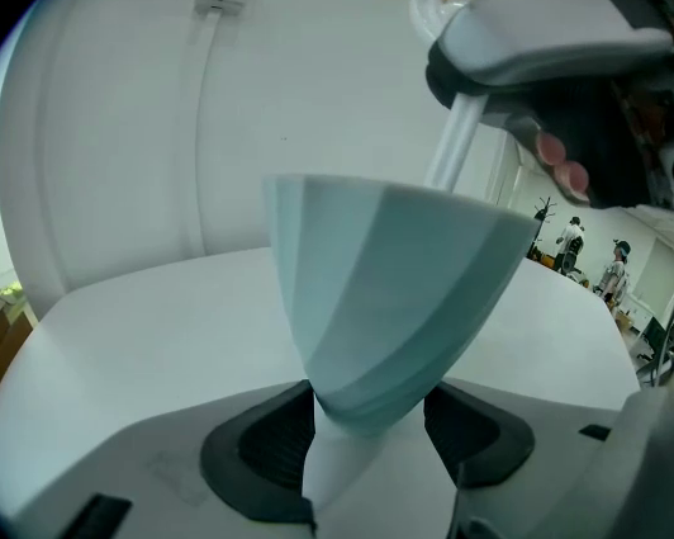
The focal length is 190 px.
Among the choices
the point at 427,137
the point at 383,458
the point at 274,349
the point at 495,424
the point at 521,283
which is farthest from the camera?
the point at 427,137

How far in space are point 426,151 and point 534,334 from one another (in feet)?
2.082

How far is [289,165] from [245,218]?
134 millimetres

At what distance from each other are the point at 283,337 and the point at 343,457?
0.329ft

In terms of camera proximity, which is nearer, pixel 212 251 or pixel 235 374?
pixel 235 374

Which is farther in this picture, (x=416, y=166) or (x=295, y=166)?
(x=416, y=166)

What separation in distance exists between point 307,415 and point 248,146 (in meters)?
0.399

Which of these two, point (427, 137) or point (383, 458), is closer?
point (383, 458)

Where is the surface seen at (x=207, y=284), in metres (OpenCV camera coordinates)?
(-0.162, 0.016, 0.221)

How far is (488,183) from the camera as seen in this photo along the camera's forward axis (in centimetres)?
122.1

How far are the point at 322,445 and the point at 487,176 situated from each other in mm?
1766

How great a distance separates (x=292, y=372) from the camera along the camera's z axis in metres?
0.121

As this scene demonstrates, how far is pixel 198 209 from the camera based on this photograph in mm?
303

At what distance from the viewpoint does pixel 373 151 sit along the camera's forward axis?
0.447 meters

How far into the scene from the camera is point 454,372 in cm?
11.5

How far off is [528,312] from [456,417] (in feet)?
0.864

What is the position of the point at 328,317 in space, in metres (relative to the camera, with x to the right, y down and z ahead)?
(-0.002, 0.012, 0.047)

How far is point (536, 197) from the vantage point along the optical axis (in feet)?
7.593

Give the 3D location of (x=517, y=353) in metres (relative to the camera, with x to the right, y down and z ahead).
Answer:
(0.172, 0.079, 0.125)

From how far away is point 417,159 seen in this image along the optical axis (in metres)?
0.545

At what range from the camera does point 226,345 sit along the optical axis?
13.8 cm

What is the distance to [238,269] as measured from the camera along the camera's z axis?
265 mm

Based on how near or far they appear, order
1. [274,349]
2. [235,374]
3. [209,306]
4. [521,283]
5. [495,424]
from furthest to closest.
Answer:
[521,283] > [209,306] > [274,349] > [235,374] > [495,424]
